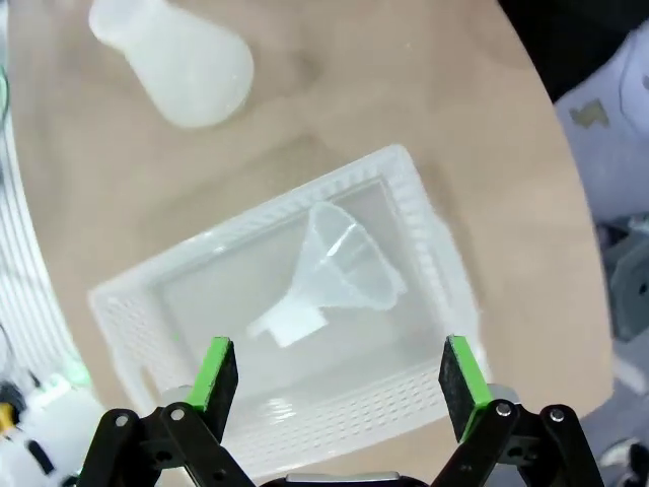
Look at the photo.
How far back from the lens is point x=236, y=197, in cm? about 33.7 cm
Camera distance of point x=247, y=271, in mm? about 343 mm
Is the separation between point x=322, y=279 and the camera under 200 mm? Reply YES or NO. NO
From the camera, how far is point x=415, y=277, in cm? about 33.8 cm
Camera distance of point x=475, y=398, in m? about 0.098 m
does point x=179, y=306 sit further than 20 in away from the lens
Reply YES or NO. NO
